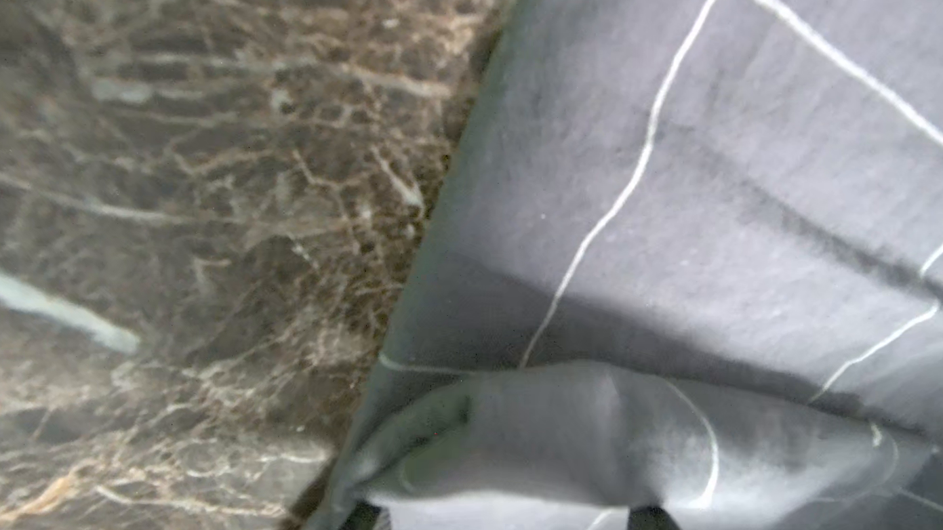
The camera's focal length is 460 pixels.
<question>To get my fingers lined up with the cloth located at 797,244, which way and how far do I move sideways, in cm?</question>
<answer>5.9 centimetres to the right.</answer>
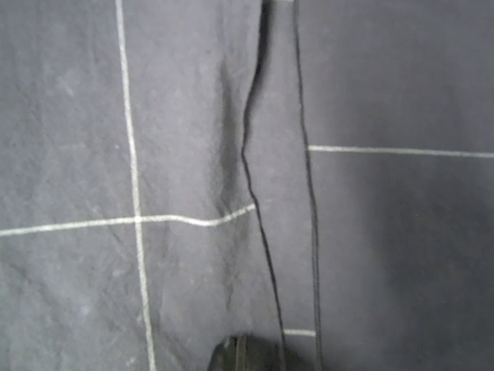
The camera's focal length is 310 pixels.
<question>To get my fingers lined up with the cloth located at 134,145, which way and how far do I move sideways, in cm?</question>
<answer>3.1 centimetres to the left.</answer>
